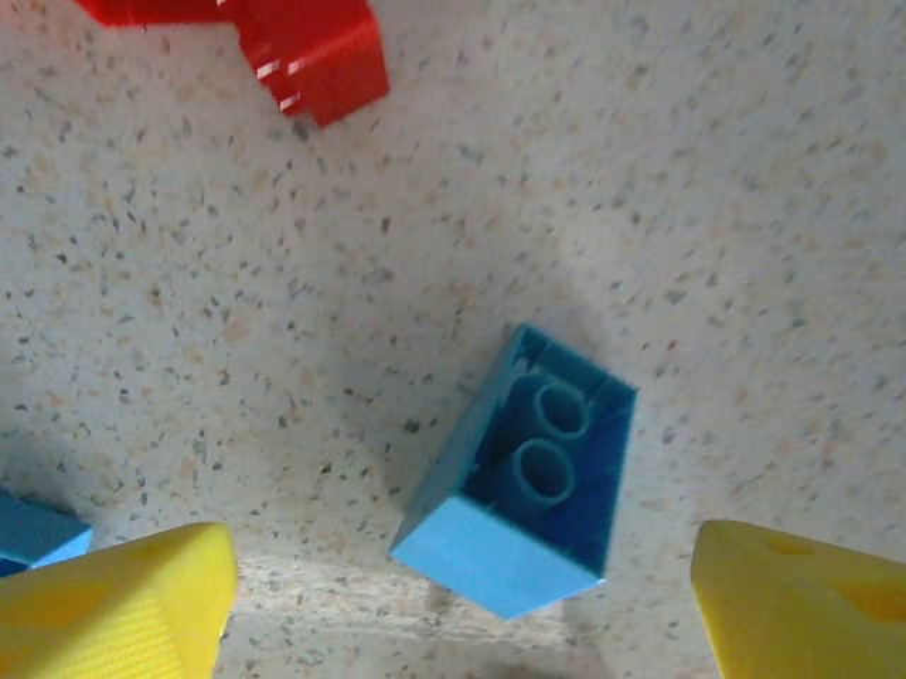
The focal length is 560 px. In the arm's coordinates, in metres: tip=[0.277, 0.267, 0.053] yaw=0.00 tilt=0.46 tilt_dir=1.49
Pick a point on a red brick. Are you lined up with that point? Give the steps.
Red brick: at (319, 64)
Going straight down, the gripper lands at: (461, 535)
Offset right in the picture ≈ -0.025 m
Offset up in the picture ≈ 0.087 m
Picture right, in the arm's axes = (cos(yaw), sin(yaw)) = (cos(0.00), sin(0.00)) = (1.000, 0.000)
Picture up, in the arm's axes = (-sin(yaw), cos(yaw)) = (0.000, 1.000)
Move = offset right × picture right + offset up × picture up = -0.025 × (1.000, 0.000) + 0.087 × (0.000, 1.000) = (-0.025, 0.087) m
New position = tip + move = (0.277, 0.267) + (-0.025, 0.087) = (0.252, 0.354) m
Length of the move = √((-0.025)² + 0.087²) = 0.091 m
Lined up (within 0.02 m)? 0.091 ≥ 0.02, so no
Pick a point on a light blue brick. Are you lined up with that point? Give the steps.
Light blue brick: at (517, 492)
Going straight down, the gripper lands at: (461, 535)
Offset right in the picture ≈ 0.011 m
Offset up in the picture ≈ 0.006 m
Picture right, in the arm's axes = (cos(yaw), sin(yaw)) = (cos(0.00), sin(0.00)) = (1.000, 0.000)
Picture up, in the arm's axes = (-sin(yaw), cos(yaw)) = (0.000, 1.000)
Move = offset right × picture right + offset up × picture up = 0.011 × (1.000, 0.000) + 0.006 × (0.000, 1.000) = (0.011, 0.006) m
New position = tip + move = (0.277, 0.267) + (0.011, 0.006) = (0.288, 0.273) m
Length of the move = √(0.011² + 0.006²) = 0.013 m
Lined up (within 0.02 m)? 0.013 < 0.02, so yes
